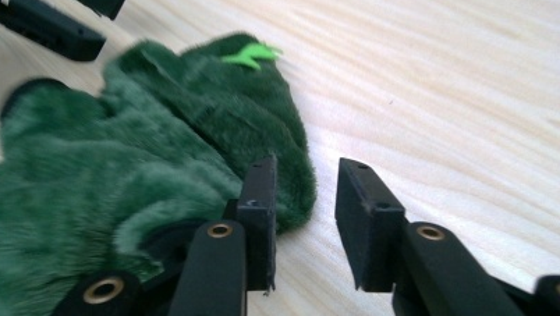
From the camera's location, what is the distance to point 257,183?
0.083m

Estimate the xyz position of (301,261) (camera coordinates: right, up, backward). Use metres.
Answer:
(0.011, -0.051, -0.148)

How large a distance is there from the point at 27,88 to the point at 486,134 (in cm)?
25.5

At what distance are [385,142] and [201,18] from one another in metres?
0.169

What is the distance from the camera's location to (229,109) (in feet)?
0.448

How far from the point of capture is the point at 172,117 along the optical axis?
148 mm

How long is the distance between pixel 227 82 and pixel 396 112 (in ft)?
0.333

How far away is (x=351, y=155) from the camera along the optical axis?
0.565 feet

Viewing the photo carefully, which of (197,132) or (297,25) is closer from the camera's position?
(197,132)

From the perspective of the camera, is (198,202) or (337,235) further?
(337,235)

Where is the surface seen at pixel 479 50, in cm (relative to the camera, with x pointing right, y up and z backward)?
(13.2, 7.1, -20.0)

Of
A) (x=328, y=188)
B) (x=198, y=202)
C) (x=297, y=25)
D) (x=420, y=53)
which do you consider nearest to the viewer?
(x=198, y=202)

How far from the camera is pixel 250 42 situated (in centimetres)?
18.2

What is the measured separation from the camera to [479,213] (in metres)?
0.152

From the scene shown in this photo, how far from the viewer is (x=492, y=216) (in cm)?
15.1

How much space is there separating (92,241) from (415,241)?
106 millimetres

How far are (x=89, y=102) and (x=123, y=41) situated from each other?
0.094 m

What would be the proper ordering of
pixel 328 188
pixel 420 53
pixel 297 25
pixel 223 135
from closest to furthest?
pixel 223 135 < pixel 328 188 < pixel 420 53 < pixel 297 25

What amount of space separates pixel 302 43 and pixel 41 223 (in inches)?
7.15

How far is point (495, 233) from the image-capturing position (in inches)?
5.79

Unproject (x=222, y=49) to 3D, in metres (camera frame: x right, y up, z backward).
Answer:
(-0.034, 0.064, -0.178)

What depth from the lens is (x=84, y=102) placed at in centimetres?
15.9

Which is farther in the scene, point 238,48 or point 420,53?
point 420,53
